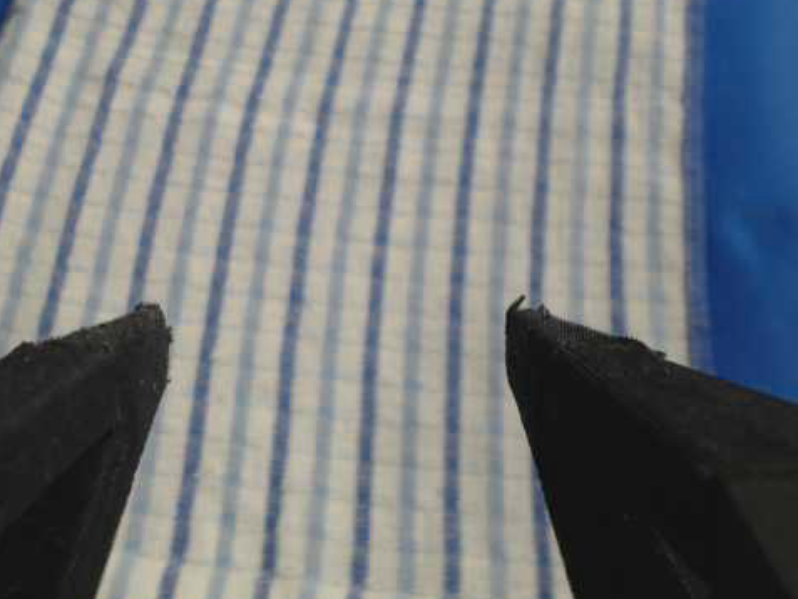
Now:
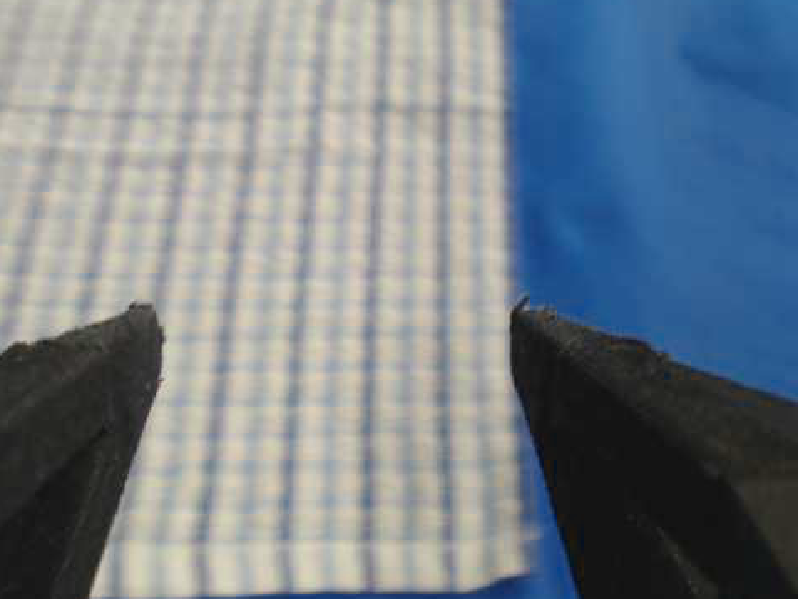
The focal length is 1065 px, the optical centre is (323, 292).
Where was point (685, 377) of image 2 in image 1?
on the gripper
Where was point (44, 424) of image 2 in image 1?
on the gripper
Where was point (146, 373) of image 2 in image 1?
on the gripper
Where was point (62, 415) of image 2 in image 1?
on the gripper
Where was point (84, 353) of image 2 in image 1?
on the gripper
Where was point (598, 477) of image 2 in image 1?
on the gripper
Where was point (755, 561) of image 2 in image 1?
on the gripper
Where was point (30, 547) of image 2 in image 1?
on the gripper
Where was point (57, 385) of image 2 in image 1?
on the gripper
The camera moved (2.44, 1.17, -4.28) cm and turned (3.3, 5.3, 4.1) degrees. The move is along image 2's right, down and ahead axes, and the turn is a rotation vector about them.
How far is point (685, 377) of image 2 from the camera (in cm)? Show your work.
Same point in image 1: it moves with the camera, so can't triangulate
Estimated depth ≈ 12.2 cm
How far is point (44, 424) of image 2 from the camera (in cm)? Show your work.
Same point in image 1: it moves with the camera, so can't triangulate
Estimated depth ≈ 11.8 cm
